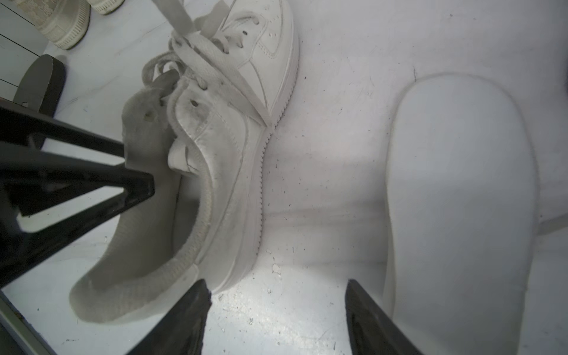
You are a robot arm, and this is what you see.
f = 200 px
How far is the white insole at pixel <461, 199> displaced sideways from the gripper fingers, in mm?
Estimate: 134mm to the right.
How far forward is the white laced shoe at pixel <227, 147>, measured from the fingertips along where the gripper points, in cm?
6.0cm ahead.
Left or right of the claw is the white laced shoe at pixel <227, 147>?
Pretty sure it's left.
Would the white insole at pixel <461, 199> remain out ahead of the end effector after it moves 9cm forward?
No
